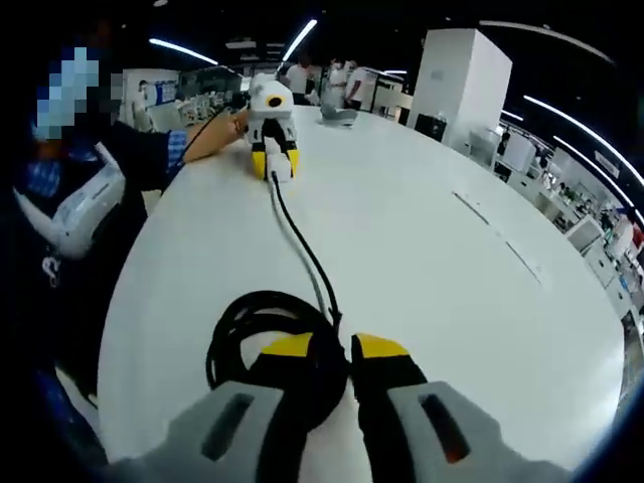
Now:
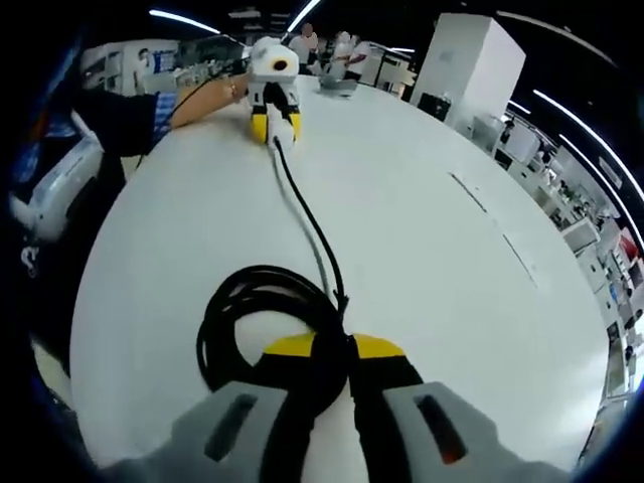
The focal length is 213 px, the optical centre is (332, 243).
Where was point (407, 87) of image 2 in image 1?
[402, 109]
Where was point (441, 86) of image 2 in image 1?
[435, 105]
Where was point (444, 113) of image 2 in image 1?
[440, 132]
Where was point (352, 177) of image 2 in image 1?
[366, 204]
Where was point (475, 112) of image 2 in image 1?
[471, 127]
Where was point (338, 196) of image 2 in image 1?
[357, 221]
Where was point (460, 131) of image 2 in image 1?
[457, 149]
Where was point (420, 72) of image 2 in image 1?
[414, 94]
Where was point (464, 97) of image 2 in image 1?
[458, 114]
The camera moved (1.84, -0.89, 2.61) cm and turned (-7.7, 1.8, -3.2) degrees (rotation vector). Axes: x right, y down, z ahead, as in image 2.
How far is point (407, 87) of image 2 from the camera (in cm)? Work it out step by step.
Same point in image 1: (402, 109)
Lens distortion: too large to triangulate
Estimated depth ≈ 284.1 cm
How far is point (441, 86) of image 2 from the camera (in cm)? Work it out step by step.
Same point in image 1: (435, 105)
Lens distortion: too large to triangulate
Estimated depth ≈ 209.1 cm
